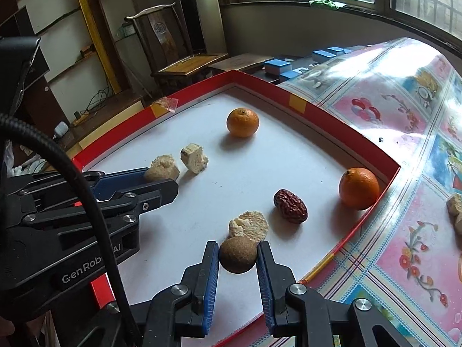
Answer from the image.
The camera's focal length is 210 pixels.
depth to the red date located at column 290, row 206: 6.1 inches.
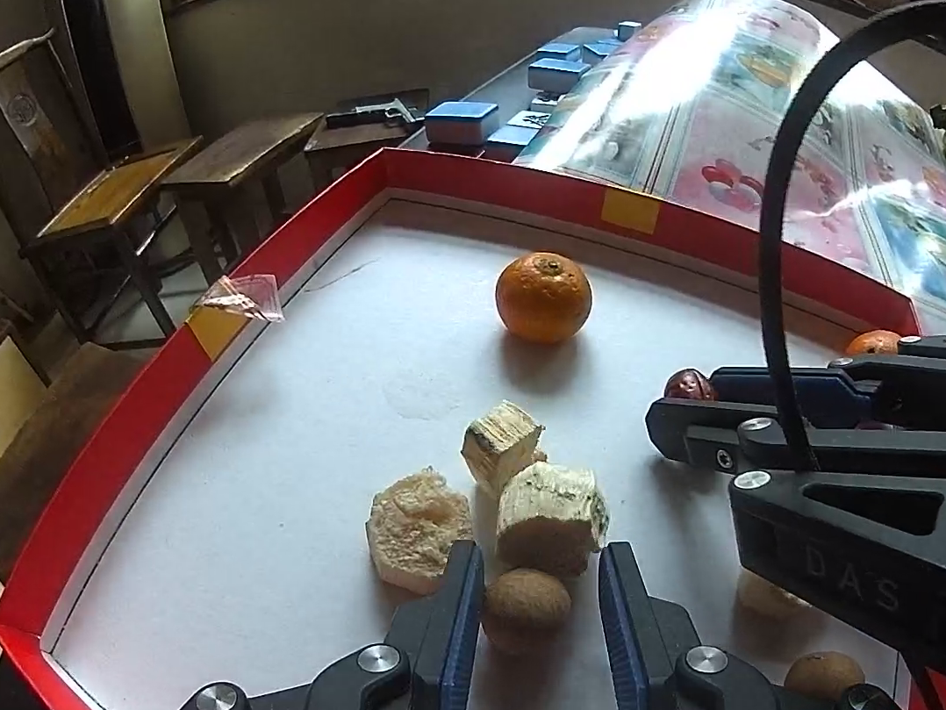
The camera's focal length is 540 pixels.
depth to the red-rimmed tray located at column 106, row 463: 5.2 inches.
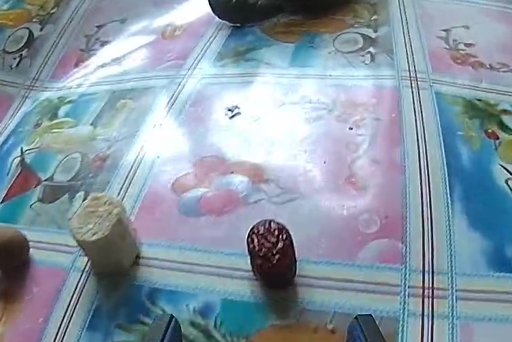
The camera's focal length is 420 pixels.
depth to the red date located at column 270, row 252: 6.3 inches.
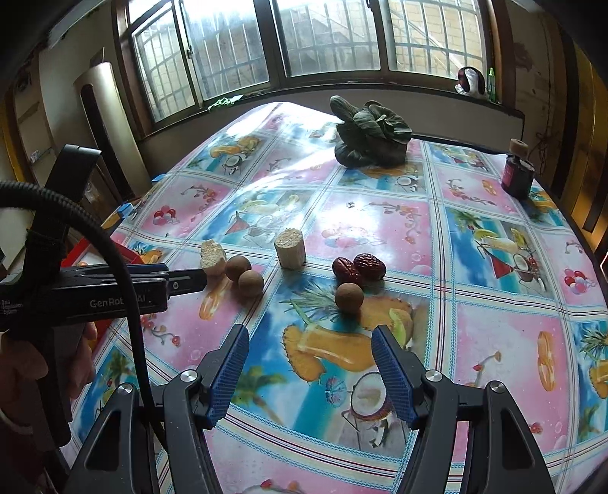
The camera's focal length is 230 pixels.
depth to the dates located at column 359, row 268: 7.4 inches.
